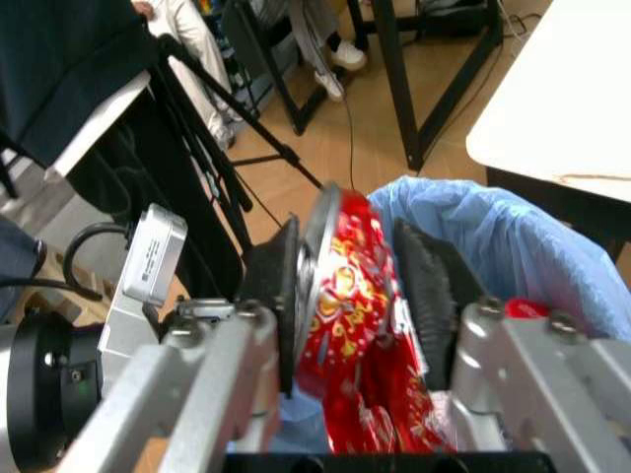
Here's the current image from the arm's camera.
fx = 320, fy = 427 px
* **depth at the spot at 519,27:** 1.62 m
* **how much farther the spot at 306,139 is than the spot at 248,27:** 0.26 m
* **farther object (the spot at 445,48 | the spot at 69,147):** the spot at 445,48
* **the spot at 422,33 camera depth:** 1.87 m
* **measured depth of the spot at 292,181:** 1.81 m
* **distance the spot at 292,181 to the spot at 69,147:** 1.26 m
